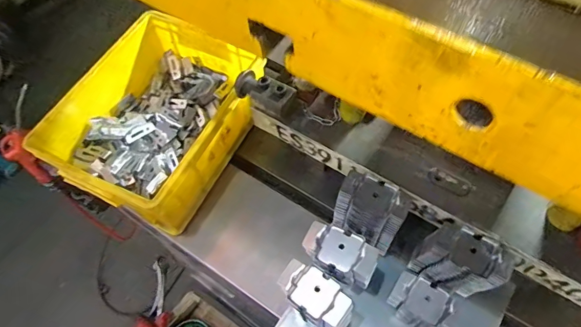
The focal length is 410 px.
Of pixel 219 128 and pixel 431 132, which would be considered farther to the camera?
pixel 219 128

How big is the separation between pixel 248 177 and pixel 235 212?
64 mm

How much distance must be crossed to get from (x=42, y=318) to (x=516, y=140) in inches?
77.89

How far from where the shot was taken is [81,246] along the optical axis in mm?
1729

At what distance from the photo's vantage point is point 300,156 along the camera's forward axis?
29.16 inches

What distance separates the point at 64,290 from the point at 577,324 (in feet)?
5.86

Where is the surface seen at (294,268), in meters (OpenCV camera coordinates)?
(0.005, 0.133, 0.515)

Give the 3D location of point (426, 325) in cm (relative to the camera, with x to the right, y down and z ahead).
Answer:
(18.4, 21.9, 55.2)

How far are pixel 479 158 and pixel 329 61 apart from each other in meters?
0.12

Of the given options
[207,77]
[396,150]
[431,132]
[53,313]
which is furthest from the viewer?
[53,313]

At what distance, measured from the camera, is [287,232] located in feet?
2.25

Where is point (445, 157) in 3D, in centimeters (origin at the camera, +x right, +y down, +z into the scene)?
(21.7, -0.8, 57.5)

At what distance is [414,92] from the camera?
0.25 m

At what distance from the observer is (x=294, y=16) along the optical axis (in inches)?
10.66

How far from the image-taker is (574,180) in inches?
9.18

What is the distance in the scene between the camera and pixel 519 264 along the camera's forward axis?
20.65 inches

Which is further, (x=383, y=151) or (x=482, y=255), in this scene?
(x=383, y=151)

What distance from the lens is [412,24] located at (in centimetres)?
22.0

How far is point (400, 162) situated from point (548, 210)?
7.71 inches

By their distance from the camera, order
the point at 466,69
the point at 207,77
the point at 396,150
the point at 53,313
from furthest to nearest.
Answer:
the point at 53,313, the point at 207,77, the point at 396,150, the point at 466,69

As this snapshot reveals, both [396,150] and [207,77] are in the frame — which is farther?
[207,77]

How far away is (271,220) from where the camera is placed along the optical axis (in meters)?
0.69

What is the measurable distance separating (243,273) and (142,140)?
0.944 ft
